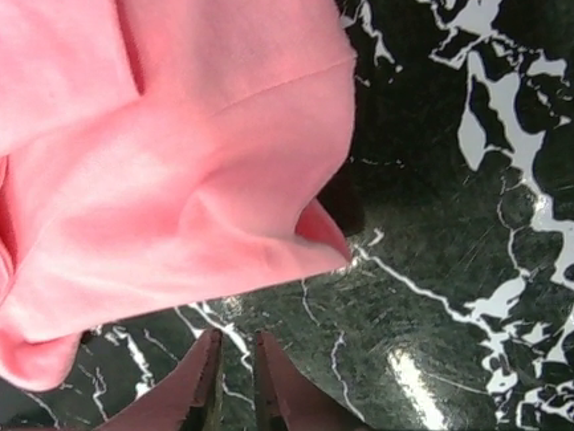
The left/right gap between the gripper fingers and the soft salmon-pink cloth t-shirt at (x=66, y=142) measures 5.4 centimetres to the left.
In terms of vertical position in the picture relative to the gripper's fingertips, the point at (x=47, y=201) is further up.
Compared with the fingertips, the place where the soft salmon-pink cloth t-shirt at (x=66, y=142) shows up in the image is higher.
